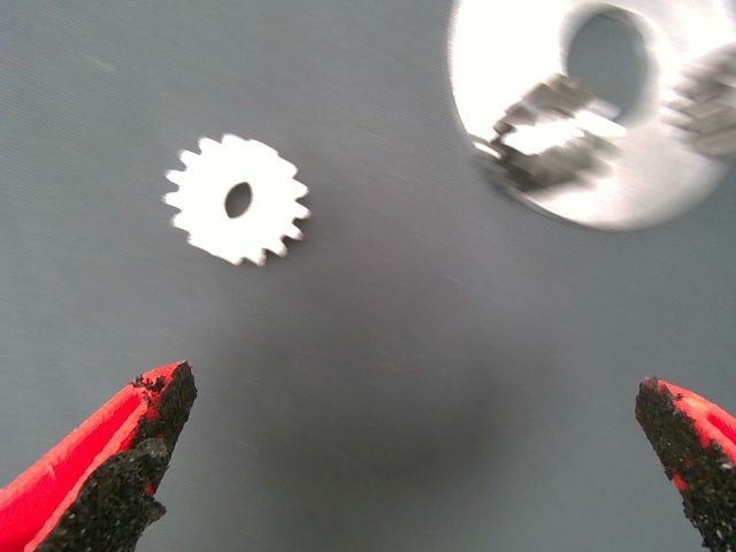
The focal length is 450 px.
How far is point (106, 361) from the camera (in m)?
0.17
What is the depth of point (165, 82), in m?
0.17
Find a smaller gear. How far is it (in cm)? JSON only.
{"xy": [231, 161], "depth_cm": 15.7}
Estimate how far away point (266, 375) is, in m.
0.19
